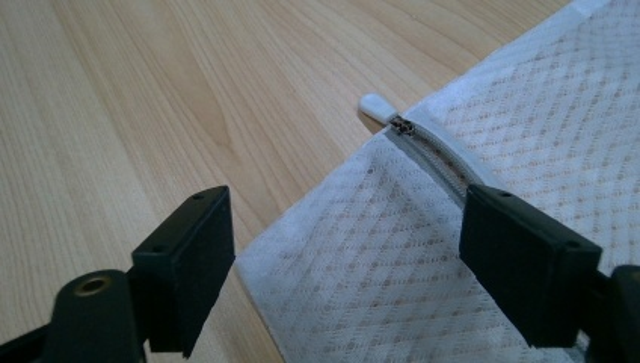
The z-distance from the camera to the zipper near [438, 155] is 12.2 cm.
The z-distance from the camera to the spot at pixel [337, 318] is 11.1 cm.
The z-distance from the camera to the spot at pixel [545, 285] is 6.4 cm.
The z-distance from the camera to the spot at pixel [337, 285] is 11.4 cm.
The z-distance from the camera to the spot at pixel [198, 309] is 7.1 cm.
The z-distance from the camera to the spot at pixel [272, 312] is 11.3 cm.
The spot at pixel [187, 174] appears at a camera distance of 13.7 cm.
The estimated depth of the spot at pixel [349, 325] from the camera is 11.0 cm.
